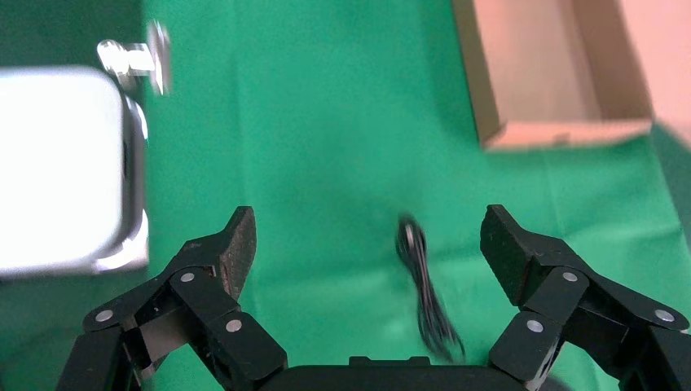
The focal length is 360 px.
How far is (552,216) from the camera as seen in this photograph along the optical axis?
386 mm

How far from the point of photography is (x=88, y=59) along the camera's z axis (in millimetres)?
368

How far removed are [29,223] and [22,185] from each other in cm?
3.8

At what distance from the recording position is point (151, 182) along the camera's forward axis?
1.146 ft

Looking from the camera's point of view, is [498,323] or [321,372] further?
[498,323]

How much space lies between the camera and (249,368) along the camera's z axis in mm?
70

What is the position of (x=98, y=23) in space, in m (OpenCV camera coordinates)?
(-0.268, -0.189, 0.377)

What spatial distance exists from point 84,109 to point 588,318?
433 mm

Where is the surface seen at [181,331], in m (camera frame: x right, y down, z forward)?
(-0.046, 0.037, 0.098)

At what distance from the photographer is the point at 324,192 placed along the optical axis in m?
0.366

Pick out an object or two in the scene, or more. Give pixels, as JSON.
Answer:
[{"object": "cable", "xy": [423, 286]}]

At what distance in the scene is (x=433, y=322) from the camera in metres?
0.347

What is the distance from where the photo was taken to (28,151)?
0.336 metres

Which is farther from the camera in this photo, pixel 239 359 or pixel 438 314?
pixel 438 314

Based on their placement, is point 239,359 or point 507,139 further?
point 507,139

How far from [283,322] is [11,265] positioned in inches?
9.77

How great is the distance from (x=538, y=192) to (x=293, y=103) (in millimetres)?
285

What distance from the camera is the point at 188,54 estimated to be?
0.381m
